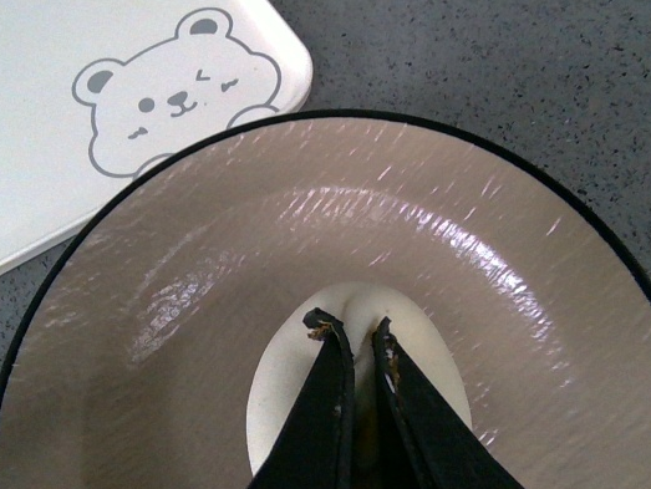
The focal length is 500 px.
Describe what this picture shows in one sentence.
A black two-fingered gripper holds a smooth, pale, bun-like object over a glossy taupe plate with a dark rim, beside a white item with a winking bear drawing on a speckled grey surface.
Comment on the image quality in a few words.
Fairly sharp but a bit grainy, with bright glare
How far is the glossy taupe plate at (x=161, y=349) to the bun at (x=286, y=386)? A rough figure will do. Tell me briefly.
About 10 centimetres, straight-line.
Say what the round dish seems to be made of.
Glazed ceramic, by the look of it
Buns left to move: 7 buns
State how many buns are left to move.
There are 7 buns left to move.
